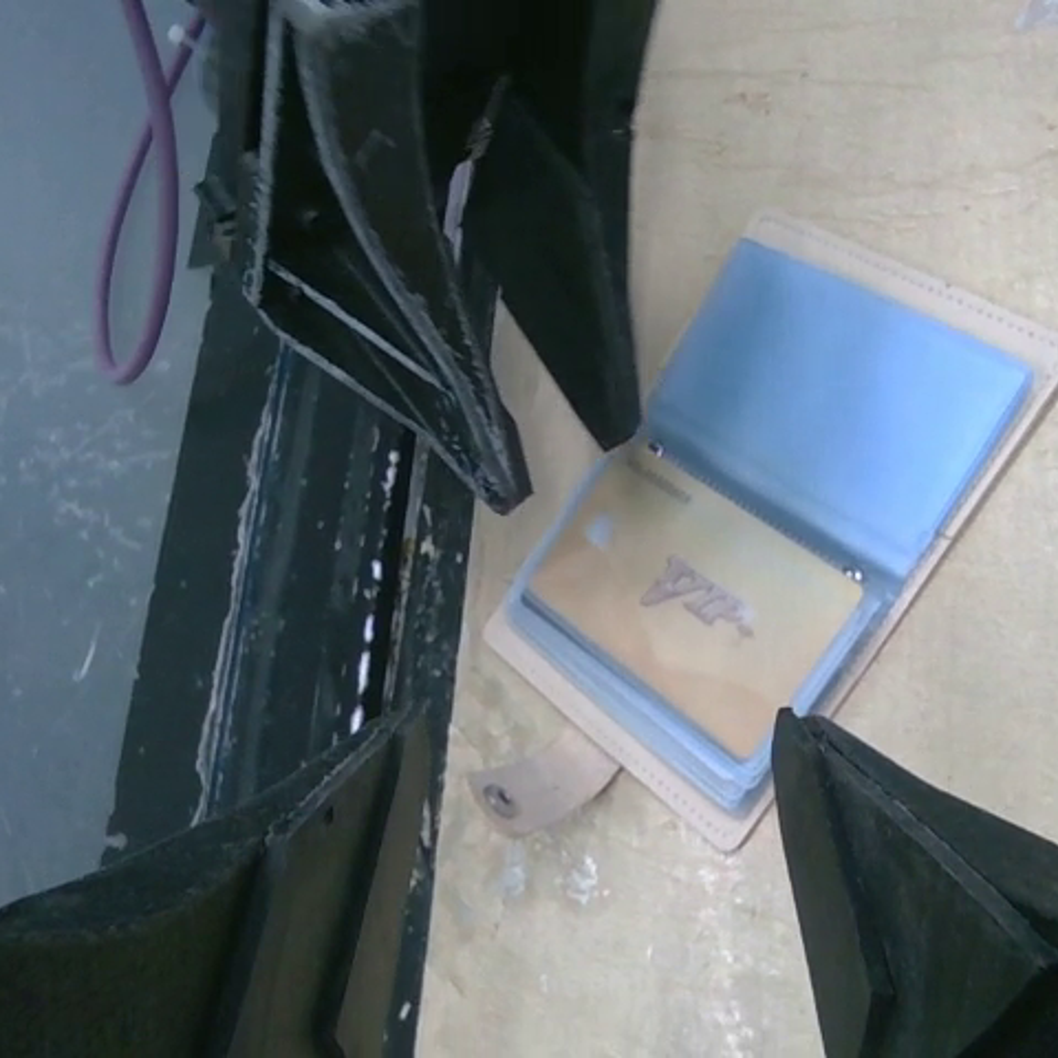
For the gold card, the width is 5.6 centimetres.
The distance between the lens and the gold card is 27.0 centimetres.
